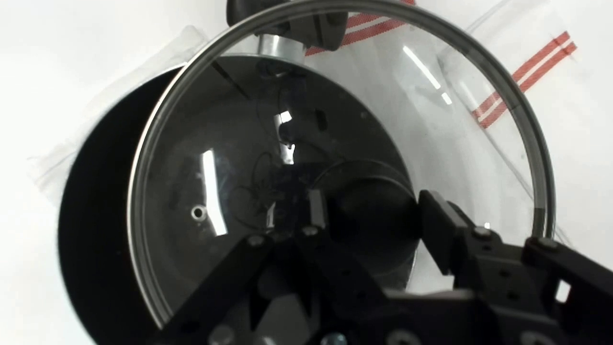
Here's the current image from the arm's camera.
Where in the image do you see the lid, and how far from the camera (in inches)?
(182, 178), 8.3 inches
